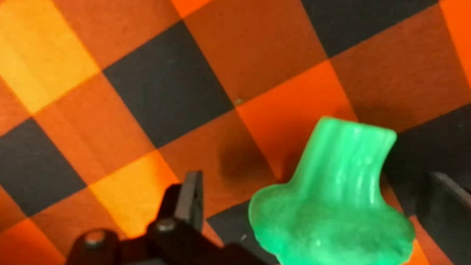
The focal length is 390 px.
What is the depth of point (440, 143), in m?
0.157
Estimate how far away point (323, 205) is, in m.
0.133
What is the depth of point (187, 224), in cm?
11.8
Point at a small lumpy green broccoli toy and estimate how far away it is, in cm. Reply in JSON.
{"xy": [326, 224], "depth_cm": 12.8}
